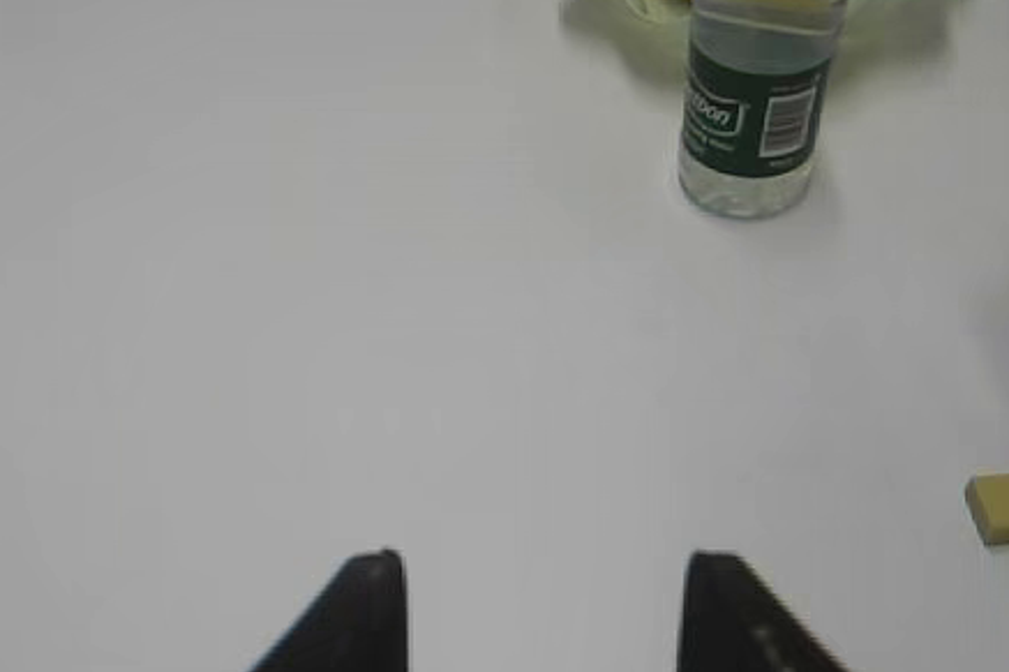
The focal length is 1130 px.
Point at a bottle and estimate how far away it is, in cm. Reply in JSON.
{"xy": [770, 1], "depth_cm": 42.2}
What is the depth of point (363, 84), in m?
0.57
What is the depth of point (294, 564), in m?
0.39
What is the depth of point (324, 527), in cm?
40.0
